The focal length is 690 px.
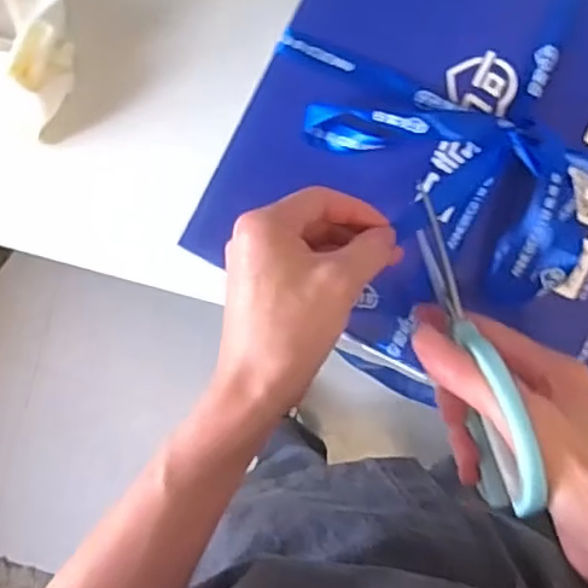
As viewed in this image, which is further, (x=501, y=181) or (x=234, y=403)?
(x=501, y=181)

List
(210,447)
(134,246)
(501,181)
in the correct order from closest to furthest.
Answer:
(210,447), (501,181), (134,246)

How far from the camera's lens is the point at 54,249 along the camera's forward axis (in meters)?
0.713

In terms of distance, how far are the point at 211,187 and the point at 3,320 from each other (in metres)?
1.085

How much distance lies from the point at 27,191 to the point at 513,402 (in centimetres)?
53.3

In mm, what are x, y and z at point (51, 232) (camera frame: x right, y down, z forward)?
(-261, -67, 706)

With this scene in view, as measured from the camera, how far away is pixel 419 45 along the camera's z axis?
0.474 metres

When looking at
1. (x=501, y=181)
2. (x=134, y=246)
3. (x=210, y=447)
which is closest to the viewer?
(x=210, y=447)

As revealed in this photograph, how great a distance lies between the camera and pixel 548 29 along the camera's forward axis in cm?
46.6

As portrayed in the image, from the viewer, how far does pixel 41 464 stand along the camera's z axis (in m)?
1.406

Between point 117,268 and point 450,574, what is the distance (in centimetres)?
43.8

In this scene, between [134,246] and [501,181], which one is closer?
[501,181]

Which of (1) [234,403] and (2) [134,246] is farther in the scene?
(2) [134,246]

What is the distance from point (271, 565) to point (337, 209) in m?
0.198

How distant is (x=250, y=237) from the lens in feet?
1.190

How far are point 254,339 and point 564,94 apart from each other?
273 millimetres

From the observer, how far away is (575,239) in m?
0.425

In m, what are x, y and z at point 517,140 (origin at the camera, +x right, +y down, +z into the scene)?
(0.136, -0.097, 0.447)

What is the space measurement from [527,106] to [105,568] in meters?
0.376

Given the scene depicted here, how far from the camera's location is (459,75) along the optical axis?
1.544ft

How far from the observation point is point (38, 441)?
1.406 m

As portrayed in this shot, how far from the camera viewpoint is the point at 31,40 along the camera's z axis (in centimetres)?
59.6

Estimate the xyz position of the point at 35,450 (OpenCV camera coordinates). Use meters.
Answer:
(-0.549, 0.329, 1.410)
